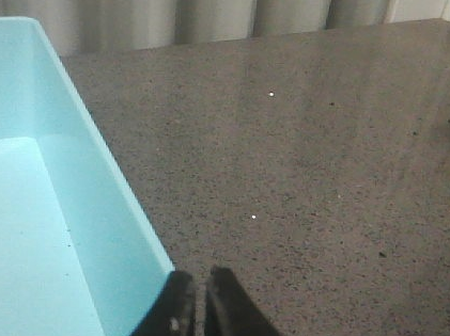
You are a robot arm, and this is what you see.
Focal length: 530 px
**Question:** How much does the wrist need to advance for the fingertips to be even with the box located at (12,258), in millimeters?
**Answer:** 190 mm

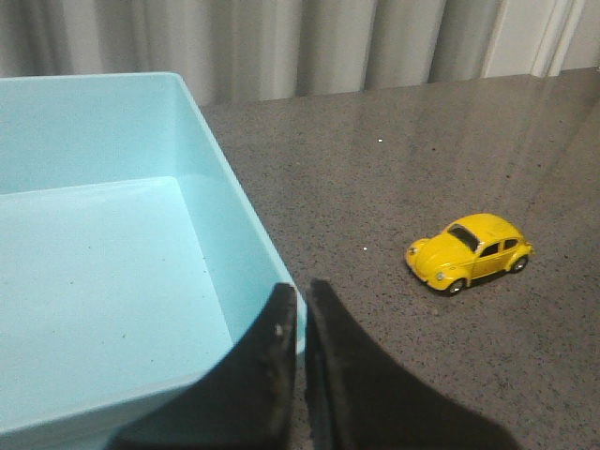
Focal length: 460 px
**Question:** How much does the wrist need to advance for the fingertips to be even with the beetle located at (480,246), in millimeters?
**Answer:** 211 mm

